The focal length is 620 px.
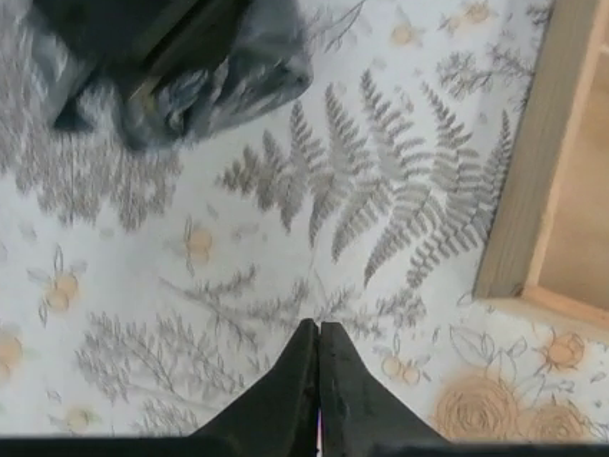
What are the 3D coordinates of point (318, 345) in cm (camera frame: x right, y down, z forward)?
(0.3, 2.3, 12.2)

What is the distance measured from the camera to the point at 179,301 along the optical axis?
0.910 feet

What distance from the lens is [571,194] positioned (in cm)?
30.1

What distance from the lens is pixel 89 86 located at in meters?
0.263

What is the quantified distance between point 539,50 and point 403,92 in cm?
7.7

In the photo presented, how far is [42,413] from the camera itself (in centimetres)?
26.4

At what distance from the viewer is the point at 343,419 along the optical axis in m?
0.085

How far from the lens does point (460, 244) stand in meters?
0.297

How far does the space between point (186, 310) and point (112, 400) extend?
0.050 metres

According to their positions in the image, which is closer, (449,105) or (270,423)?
(270,423)

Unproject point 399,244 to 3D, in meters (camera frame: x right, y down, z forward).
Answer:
(0.045, 0.008, 0.293)

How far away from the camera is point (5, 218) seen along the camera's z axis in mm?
273

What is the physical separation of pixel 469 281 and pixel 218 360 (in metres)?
0.124

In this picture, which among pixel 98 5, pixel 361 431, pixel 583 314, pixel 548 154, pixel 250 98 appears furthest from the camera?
pixel 250 98

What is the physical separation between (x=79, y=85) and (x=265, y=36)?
8.3 centimetres

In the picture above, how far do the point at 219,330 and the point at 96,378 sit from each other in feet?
0.186

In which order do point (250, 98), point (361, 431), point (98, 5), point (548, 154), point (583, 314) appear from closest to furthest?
point (361, 431), point (98, 5), point (583, 314), point (548, 154), point (250, 98)

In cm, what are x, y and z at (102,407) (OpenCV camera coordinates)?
(-8.7, 7.8, 26.7)

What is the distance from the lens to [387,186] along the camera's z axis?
29.6cm

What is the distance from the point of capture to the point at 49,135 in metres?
0.281

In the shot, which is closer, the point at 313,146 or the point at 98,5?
the point at 98,5

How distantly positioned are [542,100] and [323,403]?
0.242 metres

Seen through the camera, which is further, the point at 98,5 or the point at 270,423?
the point at 98,5
